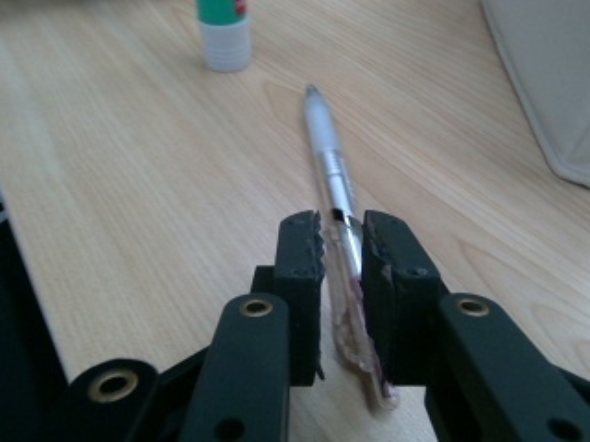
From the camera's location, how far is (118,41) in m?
0.236

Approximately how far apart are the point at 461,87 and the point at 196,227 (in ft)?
0.515

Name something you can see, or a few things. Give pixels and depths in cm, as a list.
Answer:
- pen (323, 127): 17.2 cm

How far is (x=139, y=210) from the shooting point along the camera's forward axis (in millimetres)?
154

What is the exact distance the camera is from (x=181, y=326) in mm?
124

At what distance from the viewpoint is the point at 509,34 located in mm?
215

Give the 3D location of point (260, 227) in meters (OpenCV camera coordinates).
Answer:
(-0.012, 0.002, 0.149)

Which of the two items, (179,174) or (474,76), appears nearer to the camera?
(179,174)

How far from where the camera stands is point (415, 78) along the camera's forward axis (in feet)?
0.702

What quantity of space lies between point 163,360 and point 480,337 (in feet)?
0.297

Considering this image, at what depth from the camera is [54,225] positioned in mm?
149

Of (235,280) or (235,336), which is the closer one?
(235,336)

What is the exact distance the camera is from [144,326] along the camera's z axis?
0.124m

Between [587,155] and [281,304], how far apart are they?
14.7cm

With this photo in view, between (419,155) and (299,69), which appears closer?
(419,155)

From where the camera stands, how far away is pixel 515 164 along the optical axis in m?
0.171

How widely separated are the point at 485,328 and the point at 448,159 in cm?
12.4

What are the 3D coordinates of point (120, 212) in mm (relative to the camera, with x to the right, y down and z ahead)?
(-66, -3, 153)
